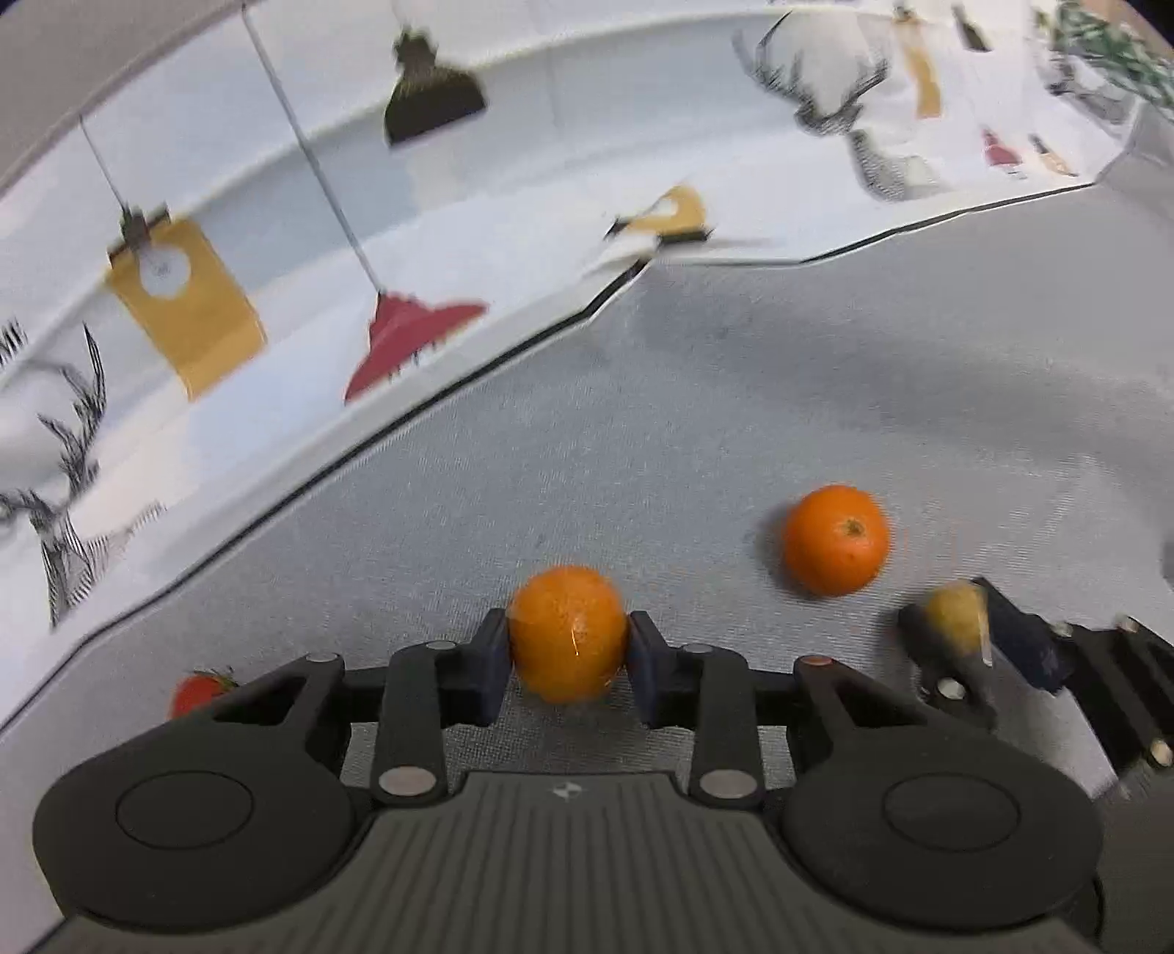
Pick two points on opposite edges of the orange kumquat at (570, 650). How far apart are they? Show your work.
True size ≈ 3.6 cm
Opposite edges: (562, 565), (576, 702)
Size in pixels = √((576 − 562)² + (702 − 565)²) = 138 px
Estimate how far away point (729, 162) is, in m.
0.293
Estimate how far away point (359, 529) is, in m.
0.200
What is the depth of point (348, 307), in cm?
25.8
